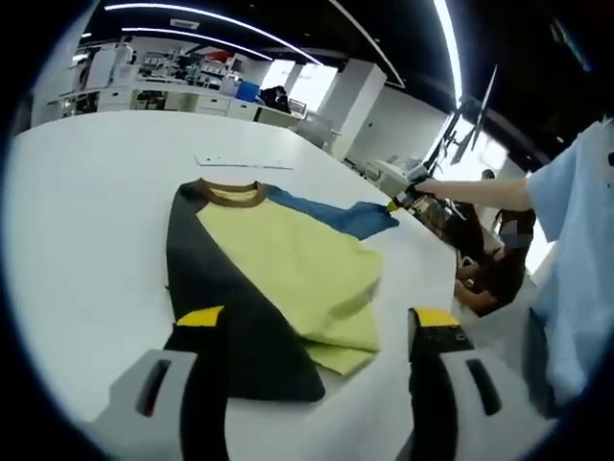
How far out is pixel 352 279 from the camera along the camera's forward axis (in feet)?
0.867

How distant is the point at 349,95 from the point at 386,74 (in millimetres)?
1224

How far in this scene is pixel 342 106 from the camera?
3.894 metres

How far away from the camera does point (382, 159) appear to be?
4.695 meters

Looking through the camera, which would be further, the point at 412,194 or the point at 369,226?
the point at 412,194

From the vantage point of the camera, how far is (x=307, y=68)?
4.787 m

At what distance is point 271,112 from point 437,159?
2.449 metres

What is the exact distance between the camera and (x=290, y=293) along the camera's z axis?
214 millimetres

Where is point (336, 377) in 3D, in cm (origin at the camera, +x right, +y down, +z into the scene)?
(2.0, 15.2, 16.0)

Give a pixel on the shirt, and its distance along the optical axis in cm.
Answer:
[273, 264], 24.5 cm

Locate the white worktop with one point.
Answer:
(86, 206)

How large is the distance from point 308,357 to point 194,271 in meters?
0.129

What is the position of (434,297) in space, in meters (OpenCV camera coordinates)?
(0.249, 0.151, 0.357)

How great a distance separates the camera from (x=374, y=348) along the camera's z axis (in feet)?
0.627

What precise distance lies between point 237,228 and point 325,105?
4780 millimetres

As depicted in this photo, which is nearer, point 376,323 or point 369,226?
point 376,323

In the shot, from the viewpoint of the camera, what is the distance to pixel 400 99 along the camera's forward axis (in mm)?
4133

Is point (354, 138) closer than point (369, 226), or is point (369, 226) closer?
point (369, 226)

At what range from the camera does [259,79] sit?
541.4 cm
